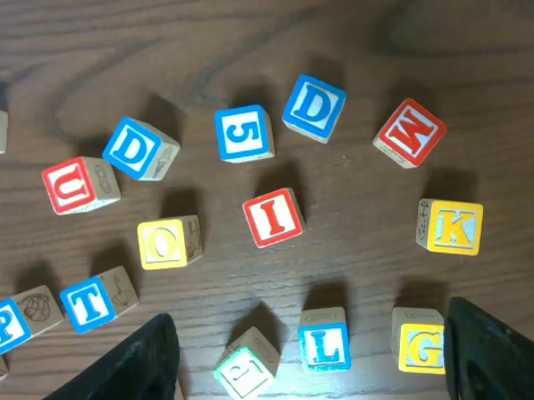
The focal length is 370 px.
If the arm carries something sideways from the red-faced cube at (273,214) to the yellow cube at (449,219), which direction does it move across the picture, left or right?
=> Right.
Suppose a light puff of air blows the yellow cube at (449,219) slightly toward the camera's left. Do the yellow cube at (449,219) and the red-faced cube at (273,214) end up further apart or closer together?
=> Closer together.
